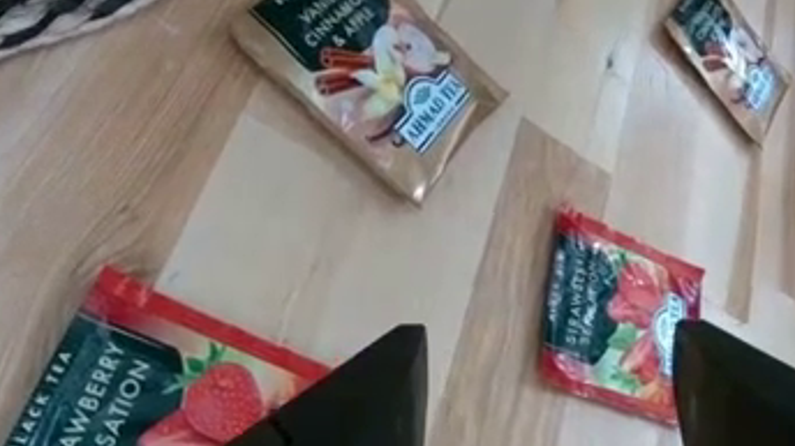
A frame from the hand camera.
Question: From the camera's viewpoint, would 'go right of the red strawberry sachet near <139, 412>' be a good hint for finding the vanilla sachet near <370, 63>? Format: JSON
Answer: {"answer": "yes"}

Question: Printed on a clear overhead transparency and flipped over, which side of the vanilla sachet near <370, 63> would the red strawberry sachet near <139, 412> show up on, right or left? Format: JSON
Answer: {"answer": "right"}

